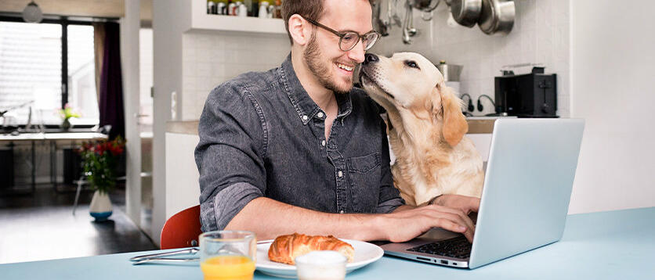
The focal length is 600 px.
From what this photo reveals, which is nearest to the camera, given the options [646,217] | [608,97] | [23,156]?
[646,217]

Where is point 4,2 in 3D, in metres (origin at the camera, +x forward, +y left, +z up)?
(8.21, 4.42, 1.88)

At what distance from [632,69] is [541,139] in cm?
166

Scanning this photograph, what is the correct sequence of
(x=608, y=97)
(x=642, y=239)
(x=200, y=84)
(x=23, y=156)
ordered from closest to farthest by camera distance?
(x=642, y=239), (x=608, y=97), (x=200, y=84), (x=23, y=156)

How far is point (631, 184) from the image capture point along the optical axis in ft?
7.85

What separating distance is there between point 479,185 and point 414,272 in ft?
2.33

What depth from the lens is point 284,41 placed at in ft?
13.7

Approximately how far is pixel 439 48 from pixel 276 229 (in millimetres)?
2649

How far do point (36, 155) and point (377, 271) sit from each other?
31.4 ft

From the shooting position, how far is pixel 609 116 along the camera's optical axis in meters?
2.49

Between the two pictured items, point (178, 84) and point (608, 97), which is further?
point (178, 84)

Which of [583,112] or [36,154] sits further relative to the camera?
[36,154]

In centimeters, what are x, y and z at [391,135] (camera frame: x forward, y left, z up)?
(164, -17, 1)

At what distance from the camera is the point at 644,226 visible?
130cm

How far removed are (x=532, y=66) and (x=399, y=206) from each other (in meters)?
1.63

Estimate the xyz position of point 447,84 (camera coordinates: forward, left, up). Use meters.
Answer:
(3.19, -0.64, 0.30)

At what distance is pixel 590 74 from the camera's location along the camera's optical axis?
258 centimetres

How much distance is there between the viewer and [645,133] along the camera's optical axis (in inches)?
91.0

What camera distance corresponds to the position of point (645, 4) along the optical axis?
2.28 meters

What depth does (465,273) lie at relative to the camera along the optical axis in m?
0.89

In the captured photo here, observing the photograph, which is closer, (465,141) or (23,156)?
(465,141)

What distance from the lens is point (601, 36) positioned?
2514 millimetres

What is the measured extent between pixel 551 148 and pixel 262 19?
311 centimetres
